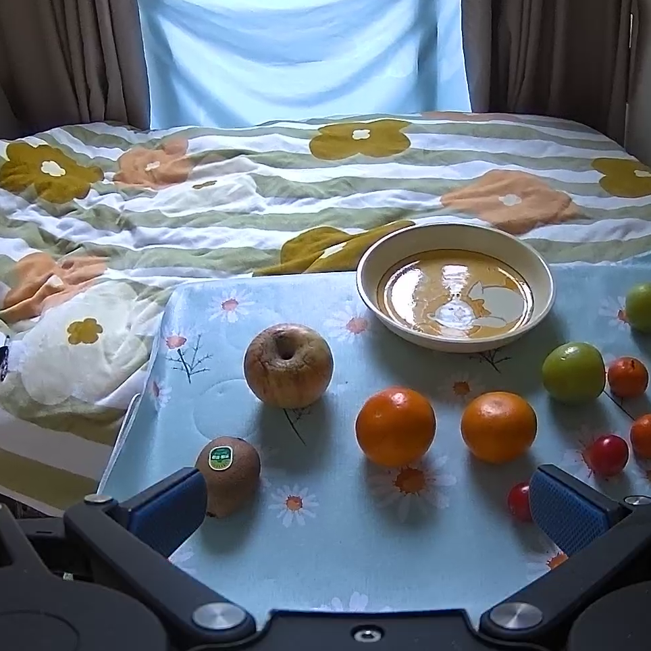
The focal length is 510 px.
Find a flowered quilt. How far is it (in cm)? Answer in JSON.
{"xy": [173, 207], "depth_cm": 108.2}
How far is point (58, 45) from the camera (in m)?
1.171
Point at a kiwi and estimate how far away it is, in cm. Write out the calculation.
Location: (229, 474)
Edges: (221, 436), (238, 510)
Size in the image = √((238 − 221)² + (510 − 436)²) = 76 px
Physical size ≈ 5.7 cm
Depth = focal length × physical size ÷ size in the image = 510 × 5.7 ÷ 76 = 38.2 cm
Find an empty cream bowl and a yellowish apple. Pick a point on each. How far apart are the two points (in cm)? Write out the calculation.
Empty cream bowl: pixel (538, 288), depth ≈ 49.6 cm
Yellowish apple: pixel (288, 366), depth ≈ 39.0 cm
Gap across the image ≈ 25.0 cm
Depth gap = 49.6 − 39.0 = 10.6 cm
Total distance = √(gap across the image² + depth gap²) = √(25.0² + 10.6²) = 27.2 cm
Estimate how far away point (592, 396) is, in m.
0.392
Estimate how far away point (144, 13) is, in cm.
129.8
